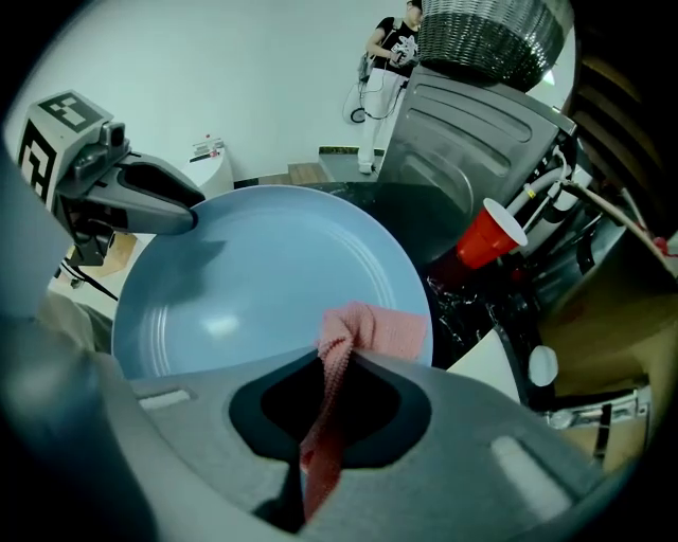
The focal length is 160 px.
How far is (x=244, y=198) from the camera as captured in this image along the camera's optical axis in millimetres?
152

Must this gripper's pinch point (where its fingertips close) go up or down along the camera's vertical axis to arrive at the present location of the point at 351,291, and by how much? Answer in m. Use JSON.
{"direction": "up", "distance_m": 0.032}

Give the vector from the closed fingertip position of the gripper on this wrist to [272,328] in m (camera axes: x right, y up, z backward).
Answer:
(-0.045, 0.002, -0.018)

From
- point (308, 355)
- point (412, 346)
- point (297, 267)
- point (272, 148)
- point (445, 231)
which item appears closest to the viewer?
point (308, 355)

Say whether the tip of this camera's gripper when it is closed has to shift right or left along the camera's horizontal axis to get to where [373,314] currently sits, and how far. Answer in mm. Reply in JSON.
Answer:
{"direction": "right", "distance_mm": 38}

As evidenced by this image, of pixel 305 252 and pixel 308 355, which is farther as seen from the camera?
pixel 305 252

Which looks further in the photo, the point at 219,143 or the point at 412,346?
the point at 219,143

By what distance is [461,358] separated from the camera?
12.4 centimetres

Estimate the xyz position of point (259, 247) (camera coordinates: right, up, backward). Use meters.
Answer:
(-0.078, 0.021, -0.154)

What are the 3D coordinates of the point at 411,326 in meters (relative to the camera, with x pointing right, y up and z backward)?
(0.062, -0.048, -0.120)

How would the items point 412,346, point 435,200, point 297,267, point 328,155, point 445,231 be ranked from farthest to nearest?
point 328,155 → point 435,200 → point 445,231 → point 297,267 → point 412,346

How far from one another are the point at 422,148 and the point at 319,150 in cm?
150.3

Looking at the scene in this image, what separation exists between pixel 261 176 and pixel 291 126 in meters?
0.636

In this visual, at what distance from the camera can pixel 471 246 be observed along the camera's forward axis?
0.172 m

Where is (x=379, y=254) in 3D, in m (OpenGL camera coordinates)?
(0.040, 0.012, -0.144)

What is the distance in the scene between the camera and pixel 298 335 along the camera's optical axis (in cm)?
12.4

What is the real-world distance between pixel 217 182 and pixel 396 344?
1574 millimetres

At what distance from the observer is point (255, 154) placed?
135.2cm

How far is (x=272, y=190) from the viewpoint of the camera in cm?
15.7

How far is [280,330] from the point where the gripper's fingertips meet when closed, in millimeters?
43

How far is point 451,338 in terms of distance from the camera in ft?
0.440

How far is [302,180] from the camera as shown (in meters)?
1.429

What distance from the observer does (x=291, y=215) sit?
0.168m

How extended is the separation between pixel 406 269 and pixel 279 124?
183.2cm

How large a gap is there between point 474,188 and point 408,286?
416 mm

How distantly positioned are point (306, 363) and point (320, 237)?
0.388ft

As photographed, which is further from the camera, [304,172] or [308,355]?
[304,172]
